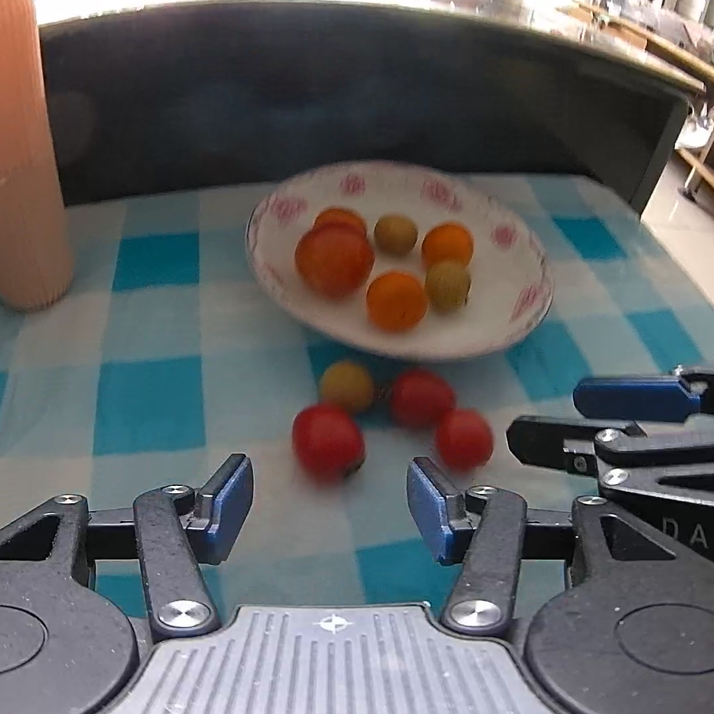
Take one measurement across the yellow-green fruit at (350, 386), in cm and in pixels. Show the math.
True size: about 2.7 cm
Endpoints: (322, 373), (374, 397)
Apparent size = sqrt((374 - 322)^2 + (397 - 373)^2) = 57 px
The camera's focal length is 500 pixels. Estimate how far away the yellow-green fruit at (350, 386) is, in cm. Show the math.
Distance from the camera = focal length * true size / apparent size = 500 * 2.7 / 57 = 23.7 cm
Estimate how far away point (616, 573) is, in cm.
6.1
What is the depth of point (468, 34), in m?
0.294
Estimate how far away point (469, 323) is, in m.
0.281
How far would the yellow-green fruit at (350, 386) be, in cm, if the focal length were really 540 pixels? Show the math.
Distance from the camera = focal length * true size / apparent size = 540 * 2.7 / 57 = 25.6 cm
